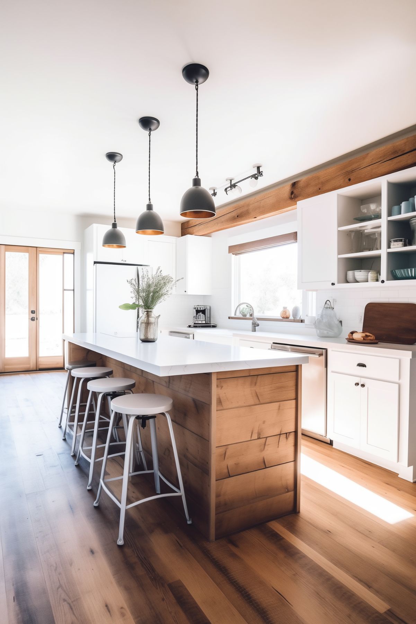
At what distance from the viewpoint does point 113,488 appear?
2.55 m

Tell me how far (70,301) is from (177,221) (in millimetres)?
2392

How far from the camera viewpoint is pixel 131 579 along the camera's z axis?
167 cm

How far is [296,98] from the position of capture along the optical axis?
2.73m

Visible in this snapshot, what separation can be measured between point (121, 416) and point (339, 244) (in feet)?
8.76

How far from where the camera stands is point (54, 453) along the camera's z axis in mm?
3174

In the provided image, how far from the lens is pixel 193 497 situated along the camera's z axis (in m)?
2.17

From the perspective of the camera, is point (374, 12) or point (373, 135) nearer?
point (374, 12)

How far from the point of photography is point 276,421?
2.24 metres

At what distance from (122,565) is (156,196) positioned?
4.53m

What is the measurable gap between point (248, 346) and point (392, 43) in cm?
294

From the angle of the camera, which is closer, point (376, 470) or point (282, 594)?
point (282, 594)

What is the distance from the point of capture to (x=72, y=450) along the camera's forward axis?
3141 mm

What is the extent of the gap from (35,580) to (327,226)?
3.44 metres

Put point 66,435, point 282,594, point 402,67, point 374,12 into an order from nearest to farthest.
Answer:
point 282,594 → point 374,12 → point 402,67 → point 66,435

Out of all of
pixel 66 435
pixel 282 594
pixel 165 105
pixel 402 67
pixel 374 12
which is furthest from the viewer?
pixel 66 435

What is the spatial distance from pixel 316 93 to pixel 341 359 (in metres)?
2.05

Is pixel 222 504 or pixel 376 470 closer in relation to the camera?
pixel 222 504

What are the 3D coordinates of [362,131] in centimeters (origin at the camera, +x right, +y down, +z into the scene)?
(132, -154, 324)

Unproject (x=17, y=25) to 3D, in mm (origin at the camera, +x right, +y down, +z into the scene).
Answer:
(-1017, -1531, 2031)

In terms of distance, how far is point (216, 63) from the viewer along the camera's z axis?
7.68 feet

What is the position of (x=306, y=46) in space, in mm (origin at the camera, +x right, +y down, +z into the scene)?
(564, -1524, 2186)

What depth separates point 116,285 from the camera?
5.92 meters
